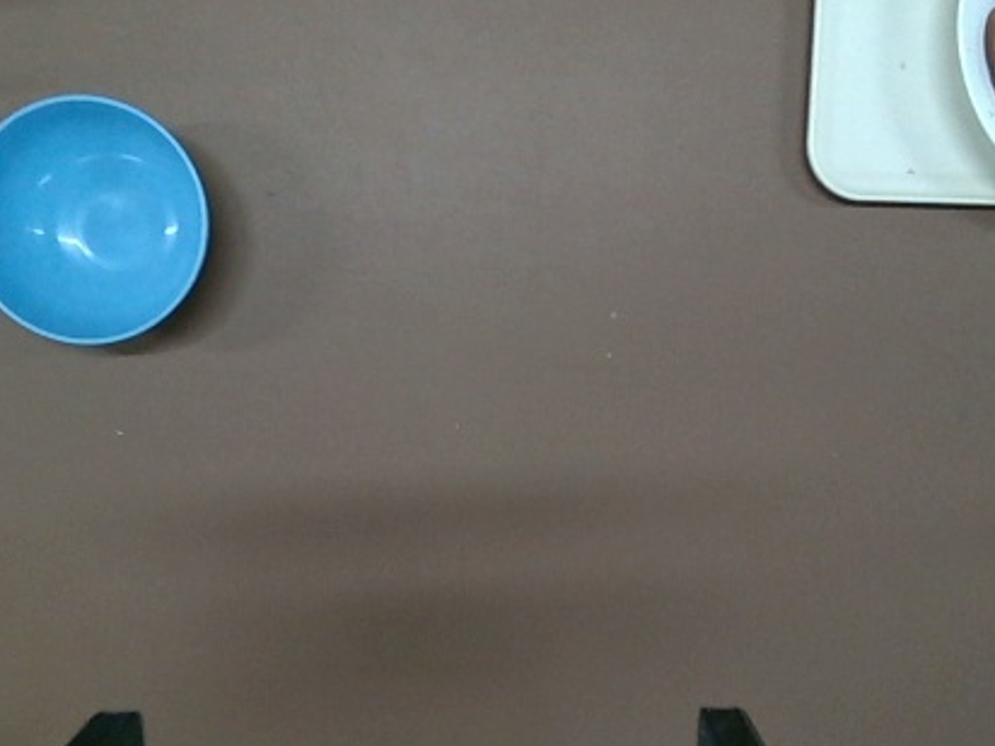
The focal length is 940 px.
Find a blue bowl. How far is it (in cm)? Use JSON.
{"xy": [80, 196], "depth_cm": 54.4}
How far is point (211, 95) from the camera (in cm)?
55.4
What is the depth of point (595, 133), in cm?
56.0
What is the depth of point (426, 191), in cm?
56.1
